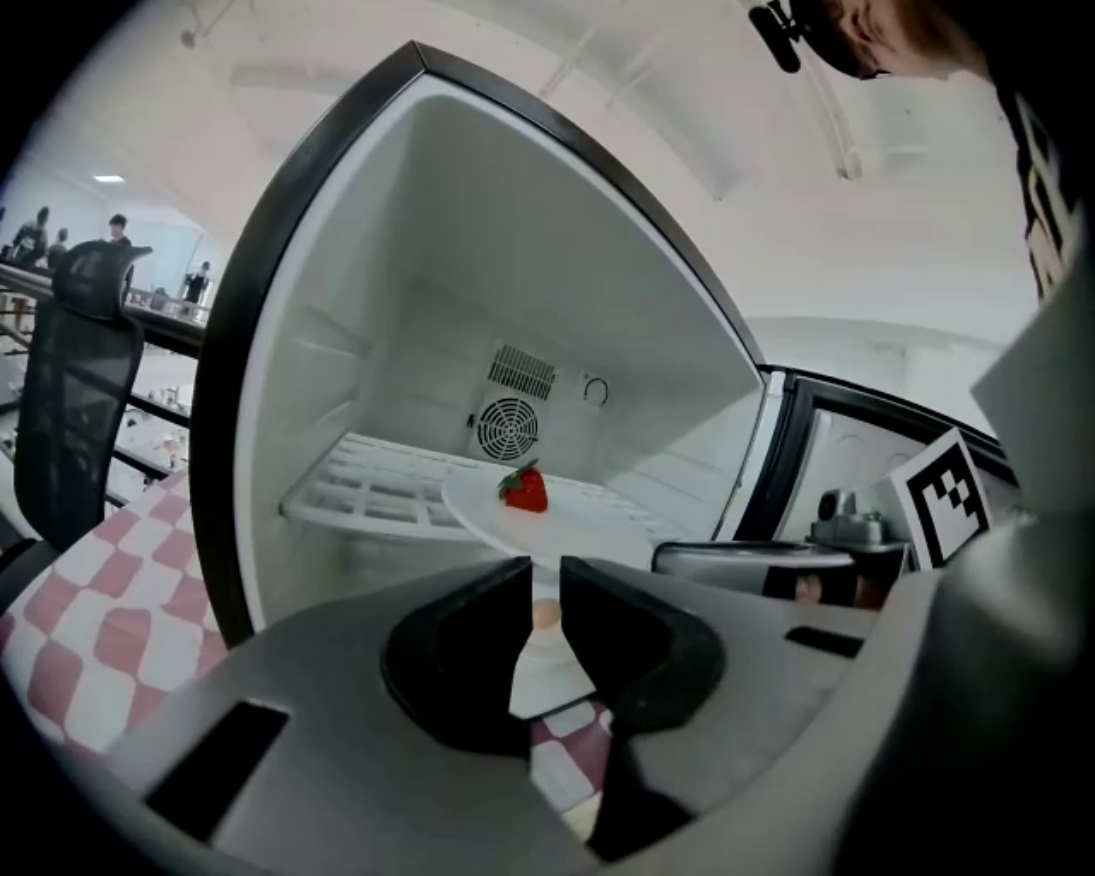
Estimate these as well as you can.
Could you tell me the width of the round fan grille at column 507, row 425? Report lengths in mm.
Approx. 75 mm
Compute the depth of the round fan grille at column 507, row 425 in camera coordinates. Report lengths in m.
Approx. 0.313 m
